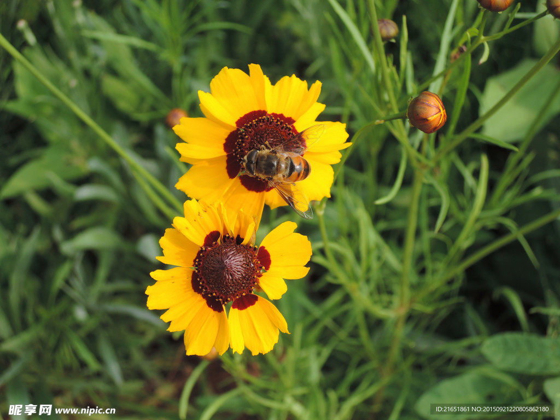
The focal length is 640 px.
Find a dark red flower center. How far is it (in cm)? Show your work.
Location: (254, 139)
Edges: (232, 178), (275, 114)
Size in the image = √((275 − 232)² + (178 − 114)²) = 77 px
True size ≈ 1.5 cm
Depth = focal length × true size ÷ size in the image = 640 × 1.5 ÷ 77 = 12.5 cm
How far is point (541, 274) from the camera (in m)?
0.178
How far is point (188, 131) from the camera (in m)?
0.116
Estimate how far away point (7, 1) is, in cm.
17.6
